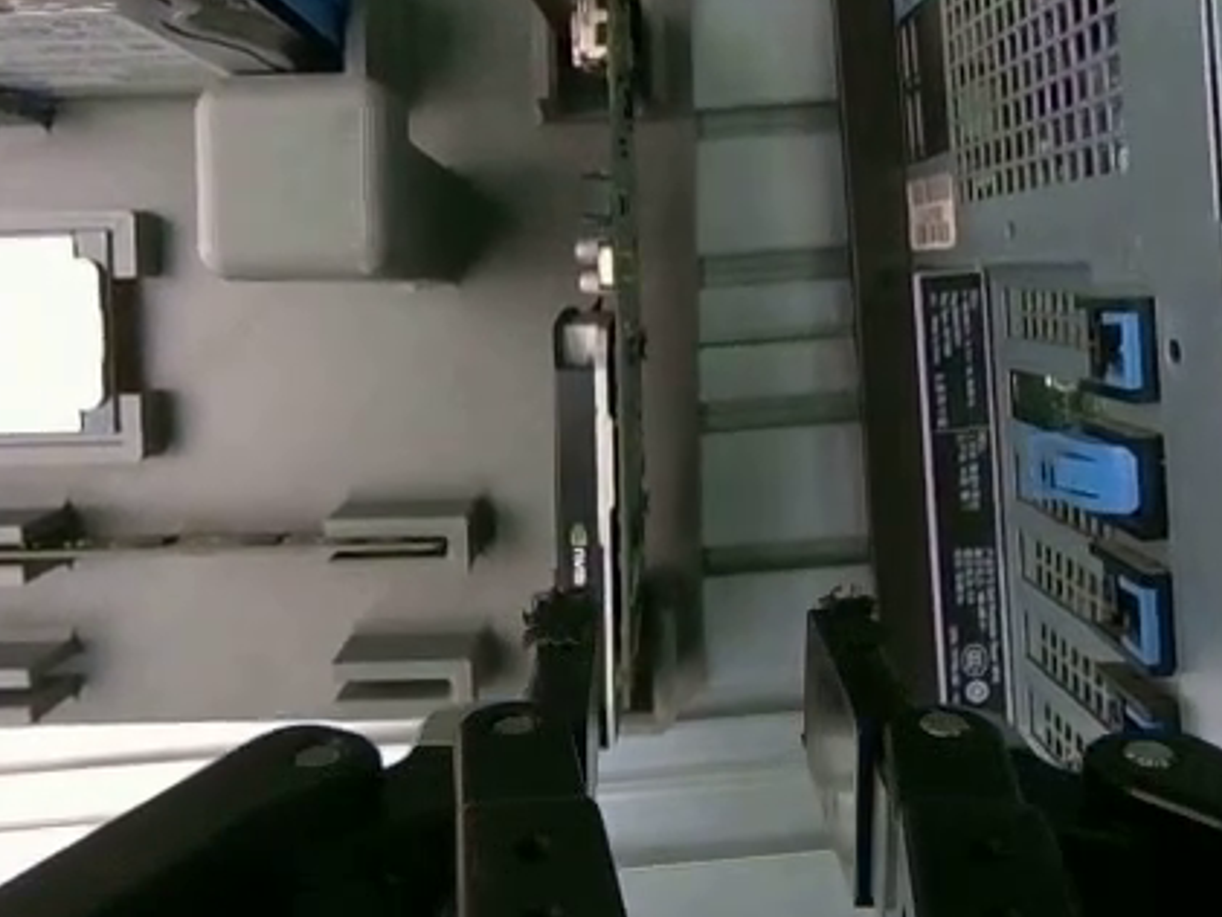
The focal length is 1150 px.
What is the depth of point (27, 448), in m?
0.29
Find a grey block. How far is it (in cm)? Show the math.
Pixel: (317, 190)
Edges: (339, 76), (339, 280)
Size in the image = 280 - 76 = 204 px
Real size ≈ 2.9 cm
Depth = focal length * real size / size in the image = 1150 * 2.9 / 204 = 16.3 cm
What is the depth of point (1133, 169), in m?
0.17
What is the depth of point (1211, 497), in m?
0.15
